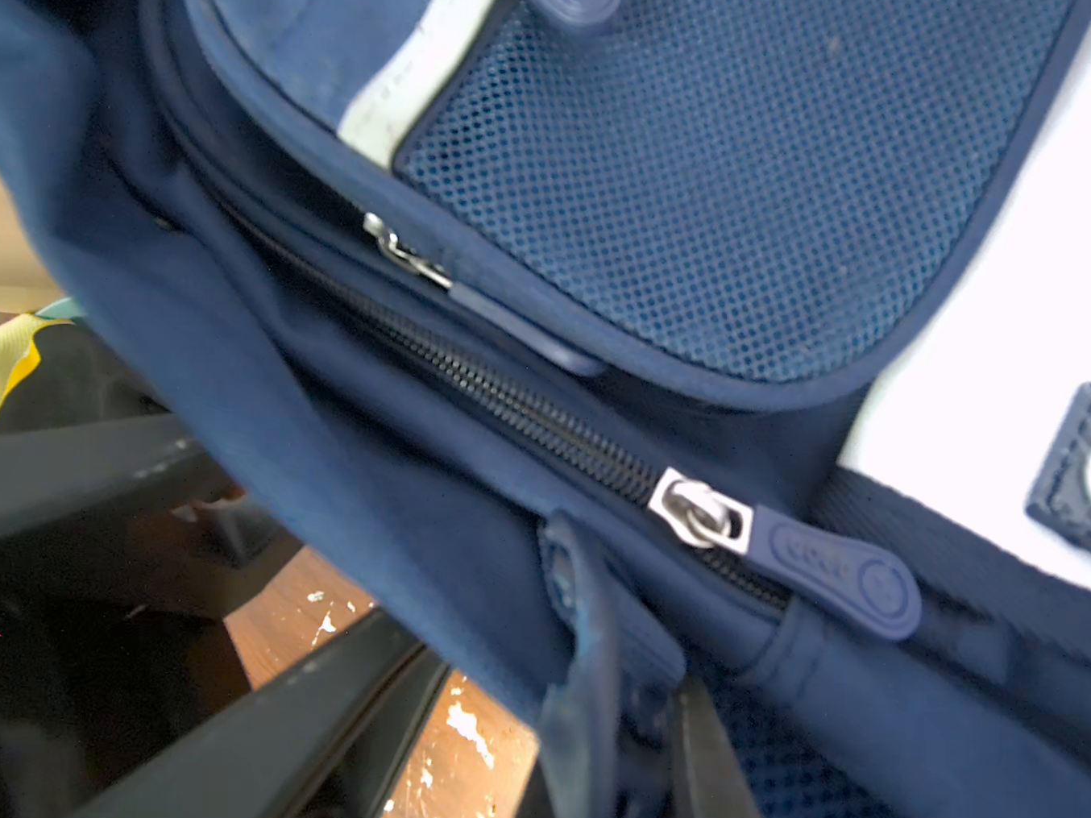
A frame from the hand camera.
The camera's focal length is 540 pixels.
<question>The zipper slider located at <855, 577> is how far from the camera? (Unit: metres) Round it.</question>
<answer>About 0.10 m from the camera.</answer>
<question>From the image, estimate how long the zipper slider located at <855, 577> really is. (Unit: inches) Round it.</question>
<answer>It's about 2 in long.</answer>
